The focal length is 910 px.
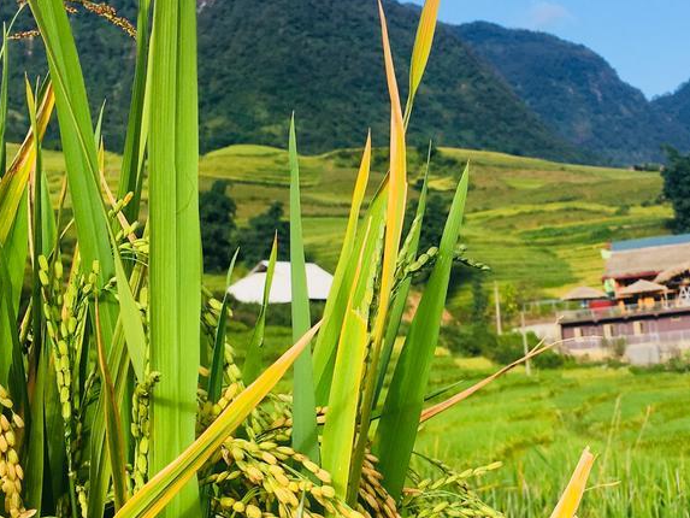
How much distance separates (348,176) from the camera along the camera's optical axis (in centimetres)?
3505

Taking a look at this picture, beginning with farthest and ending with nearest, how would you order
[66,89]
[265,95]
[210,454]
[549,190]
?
[265,95]
[549,190]
[66,89]
[210,454]

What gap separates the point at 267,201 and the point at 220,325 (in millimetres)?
34382

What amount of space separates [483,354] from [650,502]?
2147 cm

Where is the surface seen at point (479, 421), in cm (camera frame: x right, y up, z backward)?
(276, -331, -1819)

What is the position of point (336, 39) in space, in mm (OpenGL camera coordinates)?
(-381, 14828, -64029)

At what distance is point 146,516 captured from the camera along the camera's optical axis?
0.49 m

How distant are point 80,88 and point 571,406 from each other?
755 inches

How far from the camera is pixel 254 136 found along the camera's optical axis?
2011 inches

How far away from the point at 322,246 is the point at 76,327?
98.7 feet

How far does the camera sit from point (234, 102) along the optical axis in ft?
182

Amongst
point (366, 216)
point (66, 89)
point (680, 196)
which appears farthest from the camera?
point (680, 196)

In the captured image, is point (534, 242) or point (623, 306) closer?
point (623, 306)

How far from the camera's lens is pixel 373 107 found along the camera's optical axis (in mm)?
59196

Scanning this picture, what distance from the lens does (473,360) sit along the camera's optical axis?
2421cm

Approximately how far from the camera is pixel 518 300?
27.3 m

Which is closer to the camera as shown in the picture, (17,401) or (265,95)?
(17,401)

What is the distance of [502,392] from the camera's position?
2226 cm

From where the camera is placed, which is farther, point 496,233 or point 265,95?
point 265,95

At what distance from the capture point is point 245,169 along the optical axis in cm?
4045

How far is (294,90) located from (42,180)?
180 feet

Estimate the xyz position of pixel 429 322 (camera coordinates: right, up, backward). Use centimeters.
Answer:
(7, -5, -72)

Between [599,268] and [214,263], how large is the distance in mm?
13095
